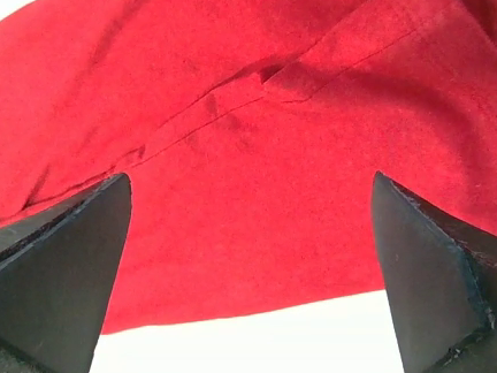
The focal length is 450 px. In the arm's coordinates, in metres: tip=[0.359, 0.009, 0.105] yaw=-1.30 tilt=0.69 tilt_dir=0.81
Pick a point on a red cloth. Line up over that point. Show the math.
Red cloth: pixel (267, 132)
Where the gripper would land: (324, 119)
Offset right in the image ≈ -0.031 m
Offset up in the image ≈ -0.010 m
Image right, in the arm's axes = (cos(yaw), sin(yaw)) = (cos(-1.30), sin(-1.30)) = (0.267, -0.964)
Image up, in the arm's axes = (-sin(yaw), cos(yaw)) = (0.964, 0.267)
Move = offset right × image right + offset up × image up = -0.031 × (0.267, -0.964) + (-0.010) × (0.964, 0.267) = (-0.018, 0.027) m
Goal = tip + move = (0.359, 0.009) + (-0.018, 0.027) = (0.341, 0.036) m
Length of the move = √((-0.018)² + 0.027²) = 0.032 m
Already lined up (within 0.02 m)? 0.032 ≥ 0.02, so no
